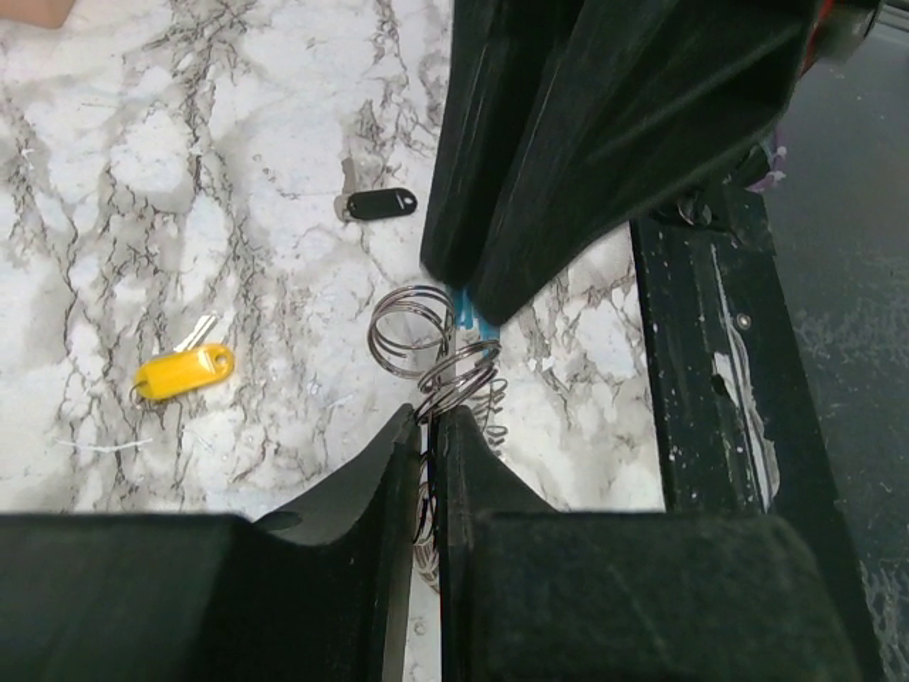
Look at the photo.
Q: Which side border of the image, right or left, has more space between it and the small yellow key at (172, 375)?
A: right
Q: If a spotlight crossed the photo starting at the right edge, would it light the marble after or before lighting the centre?
A: after
Q: Compared with the small yellow key at (172, 375), does the marble have more room between it and the photo's bottom edge?
A: yes
